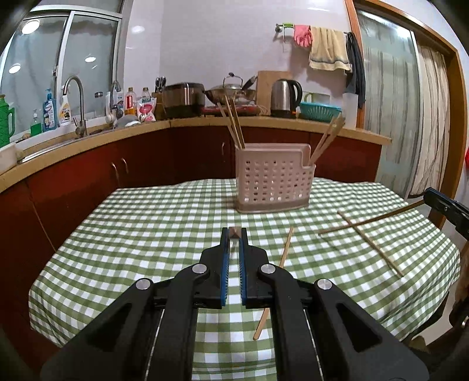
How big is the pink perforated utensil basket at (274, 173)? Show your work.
True size ≈ 15.8 cm
Edges: (275, 143), (275, 210)
Apparent size = 210 - 143 = 67 px
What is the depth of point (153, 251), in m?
0.287
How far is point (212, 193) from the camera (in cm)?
50.3
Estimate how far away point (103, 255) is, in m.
0.256
